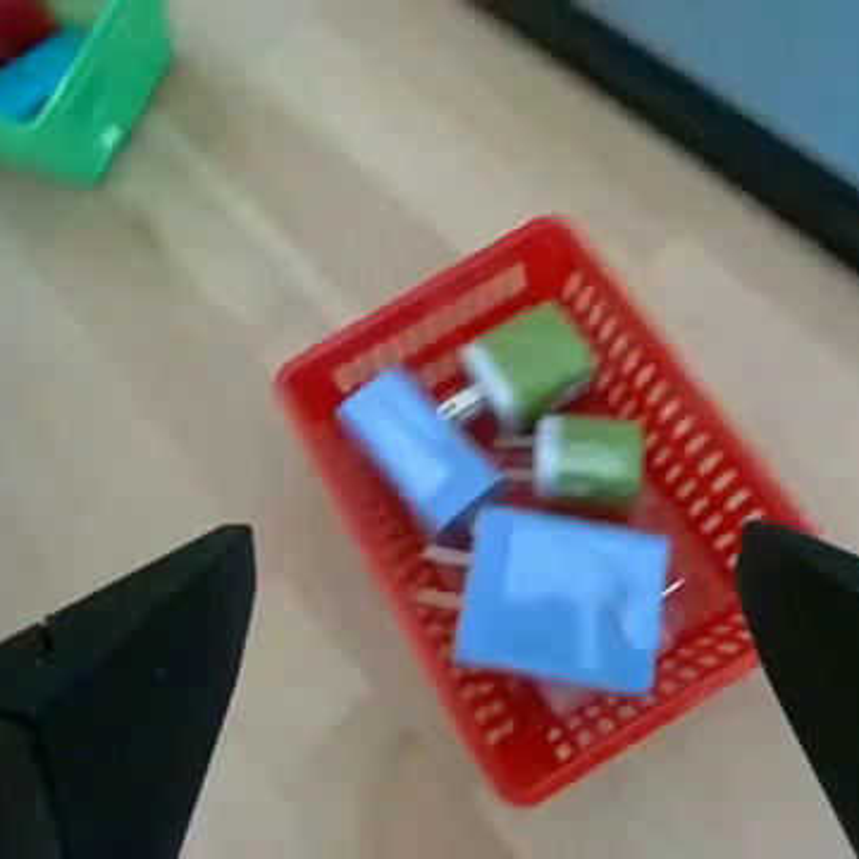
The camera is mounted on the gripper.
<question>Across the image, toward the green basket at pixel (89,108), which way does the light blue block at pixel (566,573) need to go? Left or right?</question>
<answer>left</answer>
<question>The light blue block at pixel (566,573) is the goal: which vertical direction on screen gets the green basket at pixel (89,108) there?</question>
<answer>down</answer>
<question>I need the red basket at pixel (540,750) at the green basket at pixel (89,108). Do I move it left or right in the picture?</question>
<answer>left</answer>
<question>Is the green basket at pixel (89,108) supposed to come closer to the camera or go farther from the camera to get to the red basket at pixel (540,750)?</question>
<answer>closer</answer>
